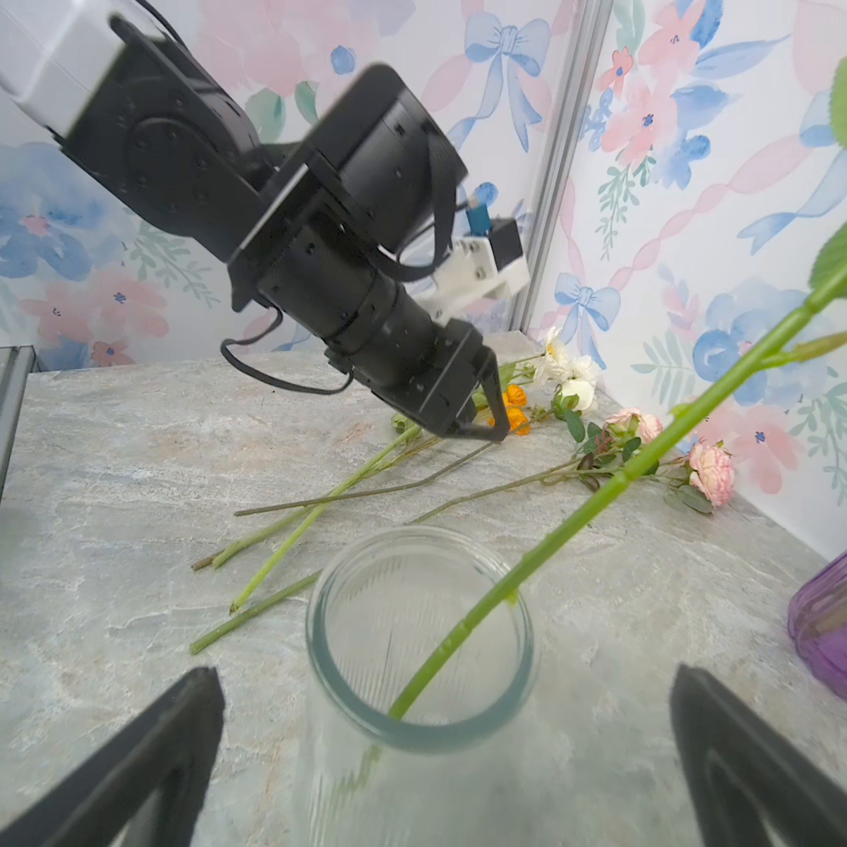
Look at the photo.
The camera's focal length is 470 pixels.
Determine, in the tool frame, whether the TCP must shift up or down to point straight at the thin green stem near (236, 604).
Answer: down
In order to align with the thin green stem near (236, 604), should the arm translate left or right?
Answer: left
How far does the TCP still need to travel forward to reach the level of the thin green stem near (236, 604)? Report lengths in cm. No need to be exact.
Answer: 19
